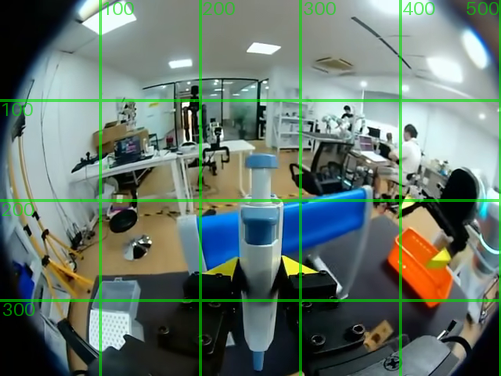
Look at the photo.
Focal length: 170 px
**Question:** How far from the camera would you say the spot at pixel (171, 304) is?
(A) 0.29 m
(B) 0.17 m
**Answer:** (A) 0.29 m

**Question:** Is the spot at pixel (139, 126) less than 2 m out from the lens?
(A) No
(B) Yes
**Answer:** (A) No

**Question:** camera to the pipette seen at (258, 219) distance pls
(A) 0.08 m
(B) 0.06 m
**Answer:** (A) 0.08 m

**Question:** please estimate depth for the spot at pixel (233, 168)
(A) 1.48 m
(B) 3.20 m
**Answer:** (B) 3.20 m

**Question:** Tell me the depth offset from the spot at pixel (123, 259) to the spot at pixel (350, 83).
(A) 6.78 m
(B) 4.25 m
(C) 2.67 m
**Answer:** (C) 2.67 m

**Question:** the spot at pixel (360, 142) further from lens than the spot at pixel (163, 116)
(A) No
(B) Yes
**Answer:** (A) No

